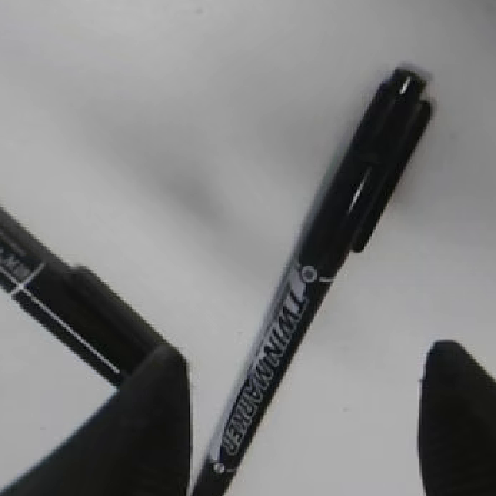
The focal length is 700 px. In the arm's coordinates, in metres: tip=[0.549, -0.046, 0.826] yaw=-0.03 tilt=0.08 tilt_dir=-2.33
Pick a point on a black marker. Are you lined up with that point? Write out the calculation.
Black marker: pixel (315, 292)
Spot straight below the gripper: (317, 268)
Gap right in the image ~ -0.001 m
Gap up in the image ~ -0.006 m
Image right, in the arm's axes = (cos(yaw), sin(yaw)) = (cos(-0.03), sin(-0.03)) = (1.000, -0.030)
Image up, in the arm's axes = (-sin(yaw), cos(yaw)) = (0.030, 1.000)
Move = gap right * image right + gap up * image up = -0.001 * (1.000, -0.030) + (-0.006) * (0.030, 1.000) = (-0.001, -0.006) m
Target = tip + move = (0.549, -0.046) + (-0.001, -0.006) = (0.548, -0.052) m
Length of the move = sqrt((-0.001)**2 + (-0.006)**2) = 0.006 m
Lined up (within 0.02 m)? 0.006 < 0.02, so yes
